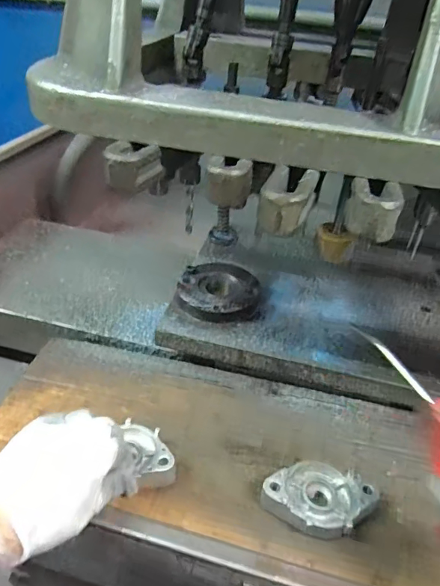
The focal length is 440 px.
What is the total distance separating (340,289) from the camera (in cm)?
61.3

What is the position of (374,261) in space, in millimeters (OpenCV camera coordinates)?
(234, -48, 667)

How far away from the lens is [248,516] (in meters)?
0.40

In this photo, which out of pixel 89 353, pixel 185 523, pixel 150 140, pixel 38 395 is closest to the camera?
pixel 150 140

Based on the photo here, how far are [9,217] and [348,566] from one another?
2.539 feet

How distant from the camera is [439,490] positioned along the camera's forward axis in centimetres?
30.8

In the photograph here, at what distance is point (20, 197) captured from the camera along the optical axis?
0.86m

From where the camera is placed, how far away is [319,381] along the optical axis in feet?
1.67

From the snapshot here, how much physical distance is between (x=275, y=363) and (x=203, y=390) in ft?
0.29

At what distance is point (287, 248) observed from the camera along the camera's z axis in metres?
0.68

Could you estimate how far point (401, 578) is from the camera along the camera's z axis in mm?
359

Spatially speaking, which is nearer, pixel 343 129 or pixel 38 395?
pixel 343 129

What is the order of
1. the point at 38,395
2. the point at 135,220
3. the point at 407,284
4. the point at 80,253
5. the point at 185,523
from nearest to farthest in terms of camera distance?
the point at 185,523 → the point at 38,395 → the point at 407,284 → the point at 80,253 → the point at 135,220

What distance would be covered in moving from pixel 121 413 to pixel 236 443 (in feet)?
0.43

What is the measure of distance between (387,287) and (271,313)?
0.19 m

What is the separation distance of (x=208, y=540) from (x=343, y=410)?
202 mm

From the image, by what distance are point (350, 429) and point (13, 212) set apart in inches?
28.01

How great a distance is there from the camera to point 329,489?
408 mm

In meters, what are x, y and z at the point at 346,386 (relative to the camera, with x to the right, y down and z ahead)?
(0.146, 0.107, 0.506)

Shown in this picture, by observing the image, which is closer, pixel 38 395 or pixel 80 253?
pixel 38 395

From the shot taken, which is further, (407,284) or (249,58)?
(407,284)

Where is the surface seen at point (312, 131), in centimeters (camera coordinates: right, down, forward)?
(6.1, -10.6, 28.8)

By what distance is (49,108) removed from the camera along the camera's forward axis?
329 mm
